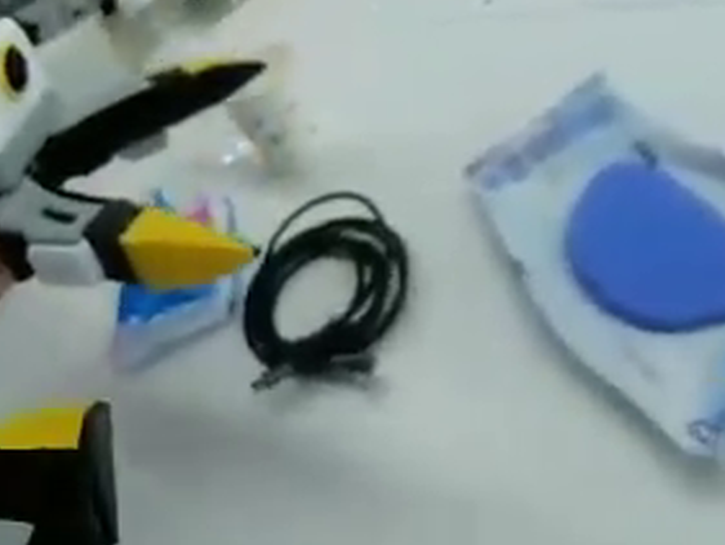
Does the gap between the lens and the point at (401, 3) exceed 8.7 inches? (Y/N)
Y
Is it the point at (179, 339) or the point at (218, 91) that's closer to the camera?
The point at (218, 91)
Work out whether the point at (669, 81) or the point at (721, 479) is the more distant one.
The point at (669, 81)
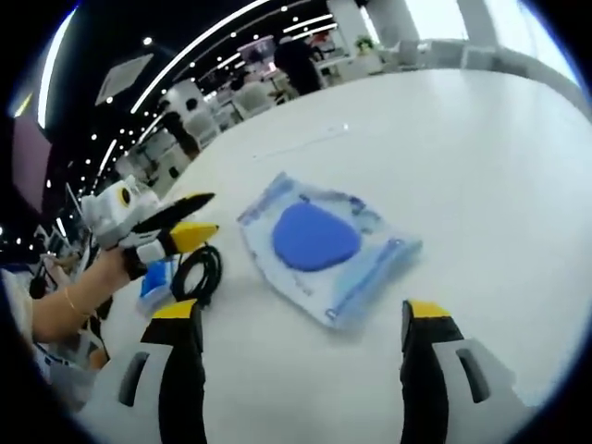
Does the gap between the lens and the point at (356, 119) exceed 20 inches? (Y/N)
N
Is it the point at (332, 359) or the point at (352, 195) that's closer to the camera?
The point at (332, 359)
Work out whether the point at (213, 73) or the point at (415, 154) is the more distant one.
The point at (213, 73)
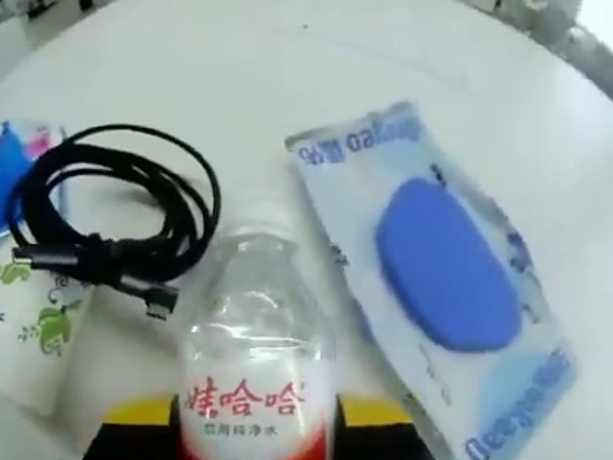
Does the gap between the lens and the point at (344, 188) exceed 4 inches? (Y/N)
Y
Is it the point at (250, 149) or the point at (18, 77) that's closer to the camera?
The point at (250, 149)
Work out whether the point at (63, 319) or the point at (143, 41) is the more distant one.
The point at (143, 41)
